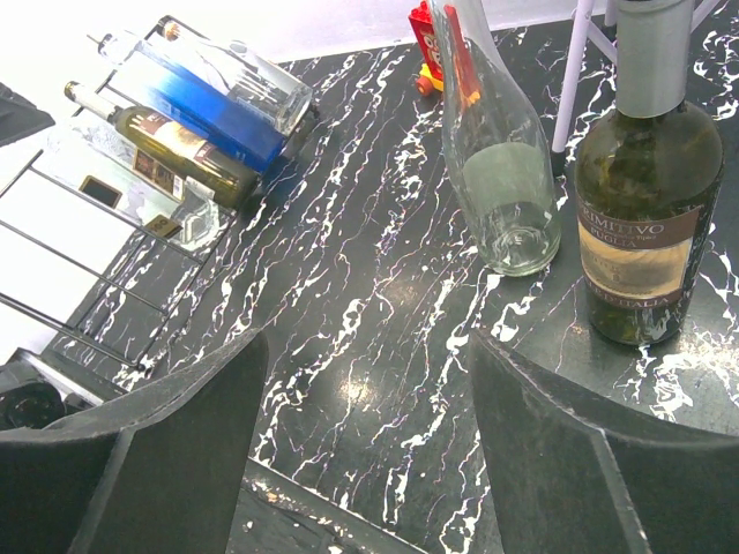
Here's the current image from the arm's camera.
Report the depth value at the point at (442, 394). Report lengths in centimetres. ~42.1 centimeters
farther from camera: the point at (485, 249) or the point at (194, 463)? The point at (485, 249)
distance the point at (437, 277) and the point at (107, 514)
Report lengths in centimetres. ~45.1 centimeters
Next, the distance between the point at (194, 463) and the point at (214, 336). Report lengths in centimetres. ~53.1 centimeters
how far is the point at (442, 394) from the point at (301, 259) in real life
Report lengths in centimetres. ~27.4 centimeters
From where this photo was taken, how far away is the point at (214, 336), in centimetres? ~59.0 centimeters
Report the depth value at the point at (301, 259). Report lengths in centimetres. ~60.1 centimeters
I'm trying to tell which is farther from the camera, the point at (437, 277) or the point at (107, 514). The point at (437, 277)
